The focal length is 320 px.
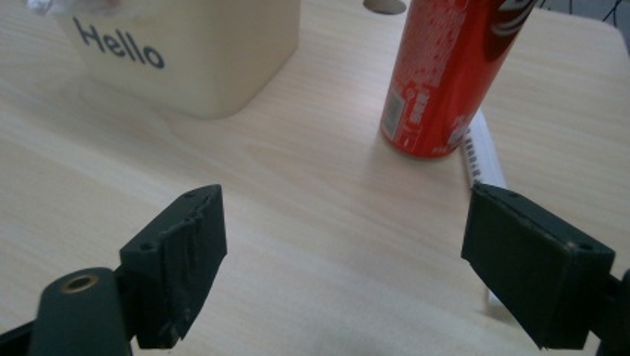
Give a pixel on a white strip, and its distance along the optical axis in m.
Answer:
(482,152), 0.215 m

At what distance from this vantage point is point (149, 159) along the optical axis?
0.213 meters

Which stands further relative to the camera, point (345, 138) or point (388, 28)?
point (388, 28)

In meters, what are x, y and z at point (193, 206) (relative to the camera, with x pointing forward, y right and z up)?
(0.082, -0.031, -0.007)

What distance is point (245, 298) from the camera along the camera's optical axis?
16.1 centimetres

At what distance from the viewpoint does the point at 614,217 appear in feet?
0.660

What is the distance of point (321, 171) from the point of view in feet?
0.698

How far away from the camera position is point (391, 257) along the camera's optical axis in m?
0.178

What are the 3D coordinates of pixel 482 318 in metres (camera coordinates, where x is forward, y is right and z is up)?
(0.160, 0.084, -0.070)

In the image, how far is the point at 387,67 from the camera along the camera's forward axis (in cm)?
28.8

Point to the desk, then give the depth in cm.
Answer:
(297, 223), 18.8 cm

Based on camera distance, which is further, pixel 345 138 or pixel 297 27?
pixel 297 27

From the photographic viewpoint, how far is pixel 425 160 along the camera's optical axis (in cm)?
22.2

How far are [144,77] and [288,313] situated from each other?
0.609ft

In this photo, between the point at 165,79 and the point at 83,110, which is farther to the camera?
the point at 83,110

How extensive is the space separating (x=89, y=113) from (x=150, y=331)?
22.9 cm

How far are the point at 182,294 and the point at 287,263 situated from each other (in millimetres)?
105

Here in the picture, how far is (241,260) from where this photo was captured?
0.568 feet

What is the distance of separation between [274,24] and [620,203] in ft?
0.869
